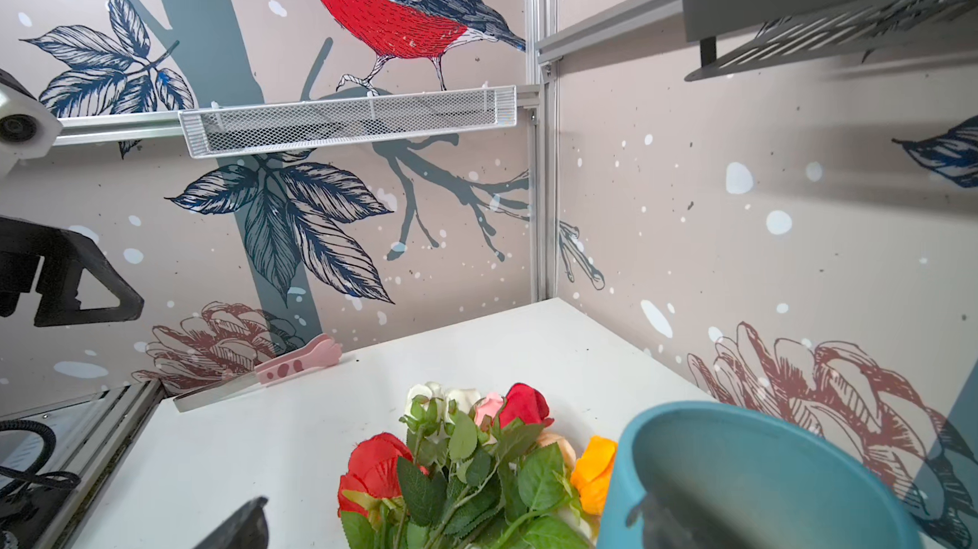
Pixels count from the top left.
Suppose a camera move to centre the matte blue cylindrical vase is too large. Which side of centre will the matte blue cylindrical vase end up on, right or left?
1) right
2) left
-> 2
Suppose two grippers wait at opposite side edges of the image. Which one, right or left, has the shorter reach to the matte blue cylindrical vase?
1) left
2) right
-> 2
Suppose a cable pulls the matte blue cylindrical vase and the red rose located at 526,404 toward the lens at the same speed. Does the matte blue cylindrical vase arrive first?
1) no
2) yes
-> 2
